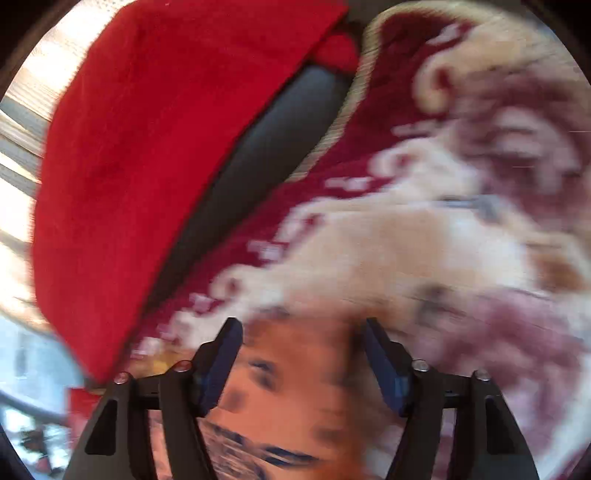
Of point (215,255) and point (400,204), the one in front from the camera's view is point (400,204).
Point (127,294) is more remote from the camera than point (376,202) by 13.9 cm.
Point (378,181) is at a depth of 18.1 cm.
